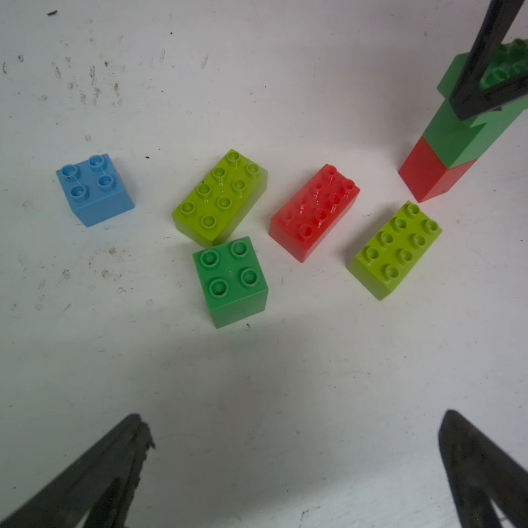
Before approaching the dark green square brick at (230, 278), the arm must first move 3 cm to the left and 1 cm up.
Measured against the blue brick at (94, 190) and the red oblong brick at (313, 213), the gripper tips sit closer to the red oblong brick.
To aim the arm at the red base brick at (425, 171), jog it 10 cm to the right and 4 cm up.
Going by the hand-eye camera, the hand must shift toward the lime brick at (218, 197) up.
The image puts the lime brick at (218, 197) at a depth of 19 cm.
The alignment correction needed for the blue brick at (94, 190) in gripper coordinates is 12 cm to the left and 4 cm up.
